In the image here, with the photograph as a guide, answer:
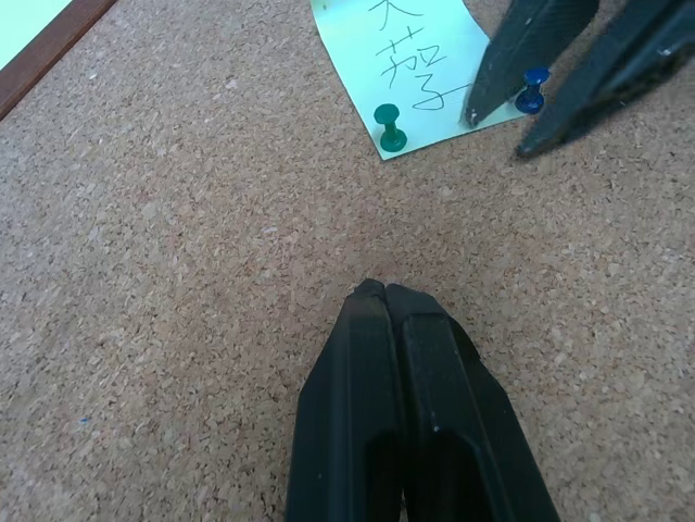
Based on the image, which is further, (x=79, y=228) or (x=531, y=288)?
(x=79, y=228)

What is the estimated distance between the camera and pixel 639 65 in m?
0.098

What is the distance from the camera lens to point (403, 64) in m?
0.141

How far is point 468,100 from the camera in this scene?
0.124 m

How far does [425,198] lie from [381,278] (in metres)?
0.027

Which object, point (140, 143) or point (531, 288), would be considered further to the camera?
point (140, 143)

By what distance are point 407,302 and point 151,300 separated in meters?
0.071

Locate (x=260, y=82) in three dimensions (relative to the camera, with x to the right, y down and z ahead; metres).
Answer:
(-0.030, -0.063, 0.147)

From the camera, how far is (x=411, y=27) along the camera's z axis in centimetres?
14.8

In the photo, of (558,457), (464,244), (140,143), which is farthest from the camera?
(140,143)

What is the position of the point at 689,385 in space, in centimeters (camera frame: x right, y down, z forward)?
(7.2, 2.6, 8.9)

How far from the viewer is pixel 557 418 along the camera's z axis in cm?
9.0

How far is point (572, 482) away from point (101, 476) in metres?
0.102

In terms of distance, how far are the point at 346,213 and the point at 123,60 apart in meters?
0.117

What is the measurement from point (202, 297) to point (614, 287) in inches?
4.02

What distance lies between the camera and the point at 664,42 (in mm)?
96

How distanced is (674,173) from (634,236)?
0.023m

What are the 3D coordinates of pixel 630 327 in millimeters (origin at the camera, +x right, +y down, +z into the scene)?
(64, 15, 95)

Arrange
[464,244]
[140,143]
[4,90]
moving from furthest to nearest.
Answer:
[4,90] > [140,143] > [464,244]

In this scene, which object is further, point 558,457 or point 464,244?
point 464,244

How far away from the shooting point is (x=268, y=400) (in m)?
0.099

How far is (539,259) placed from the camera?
105 millimetres

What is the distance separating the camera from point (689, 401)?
0.287 feet
